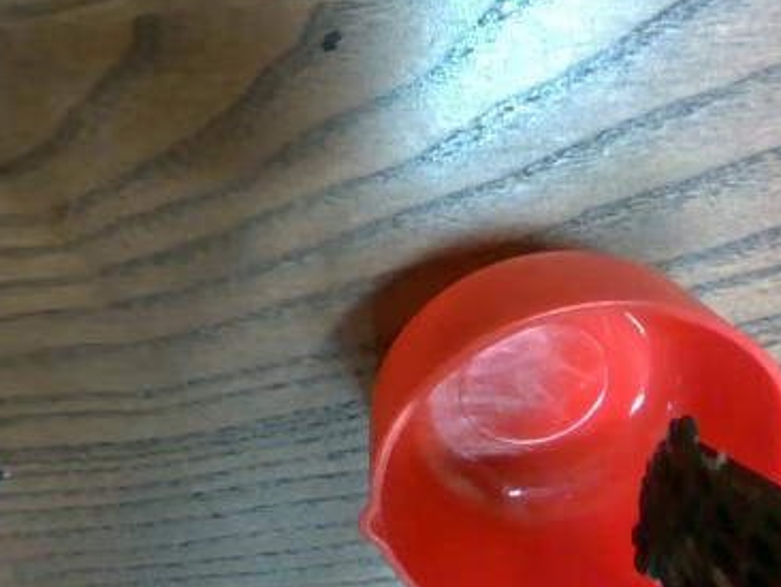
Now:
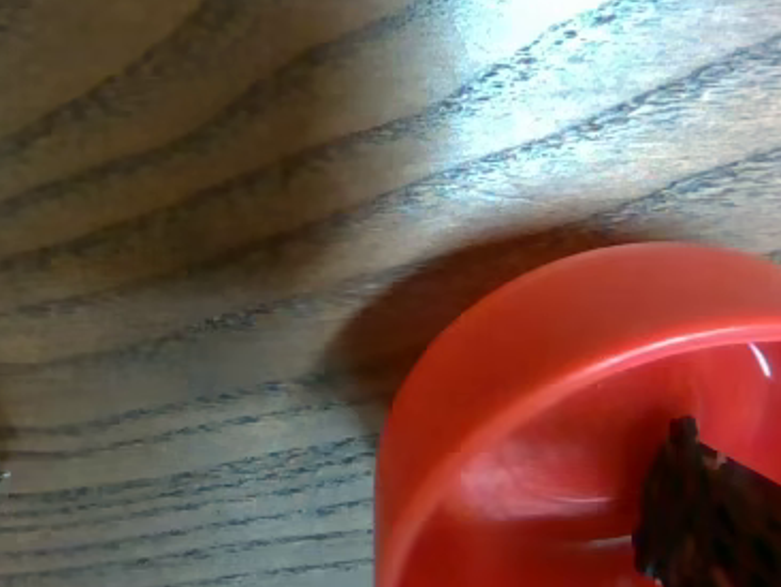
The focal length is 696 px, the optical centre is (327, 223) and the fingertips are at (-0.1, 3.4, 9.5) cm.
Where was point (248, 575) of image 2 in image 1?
[276, 505]
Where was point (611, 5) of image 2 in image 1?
[537, 89]
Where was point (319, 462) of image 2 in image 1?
[331, 418]
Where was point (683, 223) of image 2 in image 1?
[594, 241]
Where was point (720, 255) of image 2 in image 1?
[605, 259]
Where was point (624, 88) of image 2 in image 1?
[547, 146]
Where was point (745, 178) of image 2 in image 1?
[637, 209]
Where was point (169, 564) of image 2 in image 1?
[218, 497]
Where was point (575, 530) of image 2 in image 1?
[520, 466]
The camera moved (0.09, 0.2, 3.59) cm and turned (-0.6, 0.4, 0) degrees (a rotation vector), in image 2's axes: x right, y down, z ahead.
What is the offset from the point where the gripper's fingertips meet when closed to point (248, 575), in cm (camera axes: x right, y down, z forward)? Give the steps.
Match in image 1: (276, 505)
Lens distortion: small
With the camera's turn undone = (276, 505) rotated by (0.6, -0.4, 0) degrees = (271, 497)
Disparity in y = 497 - 575 = -78 px
Pixels from centre = 497 - 223 = 274 px
Depth = (focal length × move down - pixels from centre × move ahead) / disparity = (696 × 0.2 - 274 × 3.59) / (-78) = (139.2 - 983.66) / (-78) = -844.46 / (-78) = 10.8 cm
Right of the camera = (x - centre x) × depth / focal length = (248 - 327) × 10.8 / 696 = -1.2 cm
Down from the camera = (y - centre y) × depth / focal length = (575 - 223) × 10.8 / 696 = 5.5 cm
From the fingertips = (right, down, depth) - fingertips = (-1.2, 5.5, 10.8) - (-0.1, 3.4, 9.5) = (-1.1, 2.1, 1.3) cm
Would closing now pinch that exact spot? no
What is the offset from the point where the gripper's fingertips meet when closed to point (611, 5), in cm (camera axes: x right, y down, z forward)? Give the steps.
Match in image 1: (537, 89)
Lens distortion: small
With the camera's turn undone = (537, 89) rotated by (0.6, -0.4, 0) degrees = (532, 82)
Disparity in x = 532 - 611 = -79 px
Pixels from centre = 532 - 327 = 205 px
Depth = (focal length × move right - pixels from centre × move ahead) / disparity = (696 × 0.09 - 205 × 3.59) / (-79) = (62.64 - 735.95) / (-79) = -673.31 / (-79) = 8.5 cm
Right of the camera = (x - centre x) × depth / focal length = (611 - 327) × 8.5 / 696 = 3.5 cm
Down from the camera = (y - centre y) × depth / focal length = (5 - 223) × 8.5 / 696 = -2.7 cm
From the fingertips = (right, down, depth) - fingertips = (3.5, -2.7, 8.5) - (-0.1, 3.4, 9.5) = (3.6, -6.1, -1.0) cm
Would closing now pinch that exact spot? no
